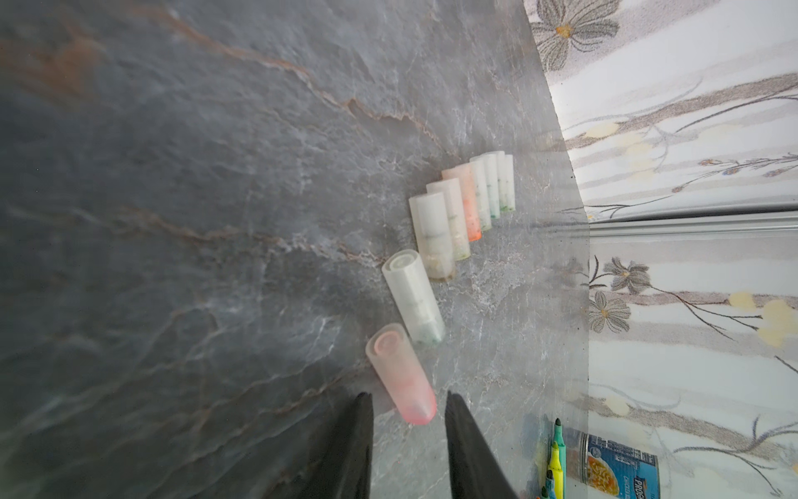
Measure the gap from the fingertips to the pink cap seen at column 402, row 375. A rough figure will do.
Measured from the fingertips, the pink cap seen at column 402, row 375 is 1 cm away.

